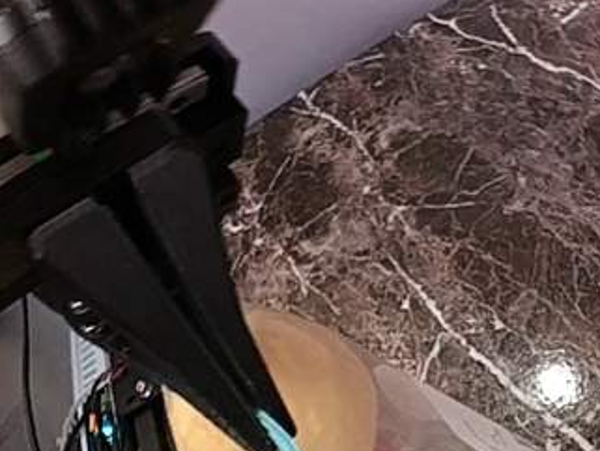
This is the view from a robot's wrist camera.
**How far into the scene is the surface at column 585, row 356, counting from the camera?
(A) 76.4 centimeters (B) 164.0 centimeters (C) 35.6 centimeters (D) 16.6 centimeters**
C

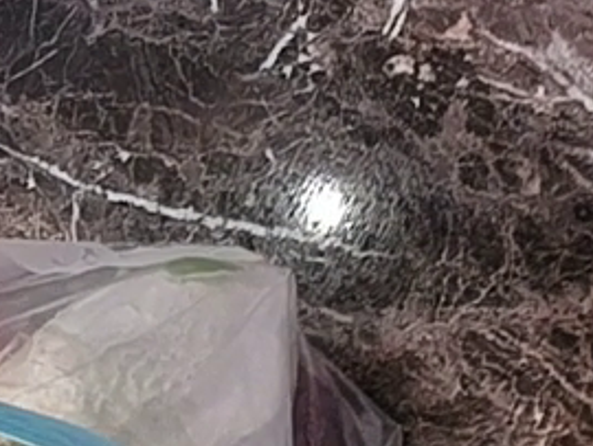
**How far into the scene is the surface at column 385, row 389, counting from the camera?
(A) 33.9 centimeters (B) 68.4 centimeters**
A

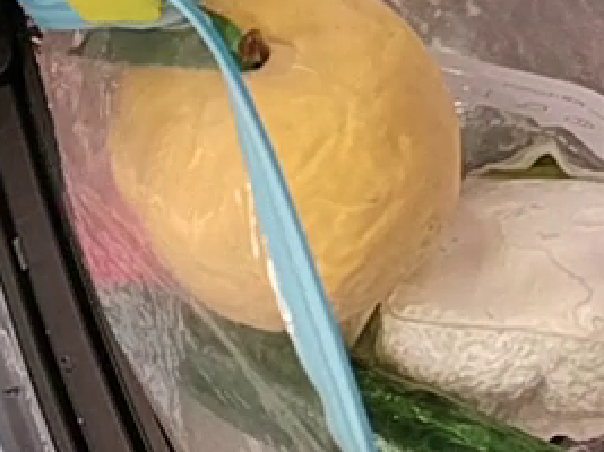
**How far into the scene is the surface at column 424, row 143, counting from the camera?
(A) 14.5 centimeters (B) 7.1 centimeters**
A

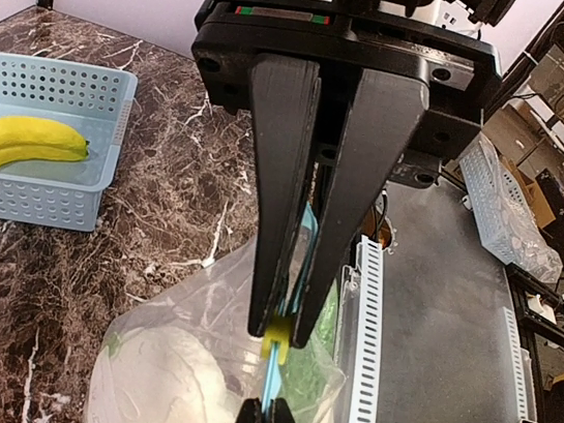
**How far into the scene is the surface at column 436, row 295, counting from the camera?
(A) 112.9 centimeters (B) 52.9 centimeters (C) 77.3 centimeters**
B

